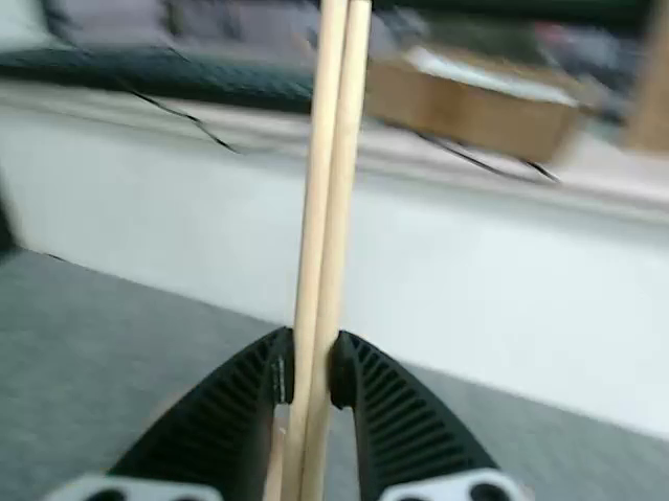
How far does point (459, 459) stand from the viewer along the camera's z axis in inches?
3.29

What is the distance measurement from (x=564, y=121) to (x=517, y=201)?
0.281 feet

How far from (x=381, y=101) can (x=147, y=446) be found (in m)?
0.38

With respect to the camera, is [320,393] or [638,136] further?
[638,136]

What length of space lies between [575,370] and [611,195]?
0.660ft

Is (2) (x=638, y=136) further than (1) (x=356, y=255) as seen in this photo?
No

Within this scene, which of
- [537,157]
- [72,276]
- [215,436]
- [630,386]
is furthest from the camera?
[72,276]

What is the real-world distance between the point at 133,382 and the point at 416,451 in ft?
1.62

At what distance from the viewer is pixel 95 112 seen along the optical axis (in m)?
0.51

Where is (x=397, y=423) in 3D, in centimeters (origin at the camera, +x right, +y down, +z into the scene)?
(1.2, 3.4, 9.4)

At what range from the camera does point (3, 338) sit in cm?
56.1

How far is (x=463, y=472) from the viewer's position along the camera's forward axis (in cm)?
8.1

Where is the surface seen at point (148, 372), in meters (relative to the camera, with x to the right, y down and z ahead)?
(-0.203, 0.134, 0.522)

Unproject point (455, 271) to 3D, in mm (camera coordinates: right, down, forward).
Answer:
(124, 21, 478)

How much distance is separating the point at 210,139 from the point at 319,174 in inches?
15.58

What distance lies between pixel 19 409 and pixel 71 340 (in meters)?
0.10

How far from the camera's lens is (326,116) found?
0.400 feet

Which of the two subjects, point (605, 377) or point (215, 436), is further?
point (605, 377)

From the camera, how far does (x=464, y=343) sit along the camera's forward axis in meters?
0.52

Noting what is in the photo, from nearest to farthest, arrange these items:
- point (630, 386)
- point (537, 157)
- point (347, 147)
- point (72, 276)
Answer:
point (347, 147)
point (537, 157)
point (630, 386)
point (72, 276)

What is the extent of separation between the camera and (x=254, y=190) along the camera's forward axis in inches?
20.51

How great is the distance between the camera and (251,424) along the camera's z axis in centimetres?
9.3

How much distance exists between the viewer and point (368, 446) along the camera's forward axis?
0.09 m
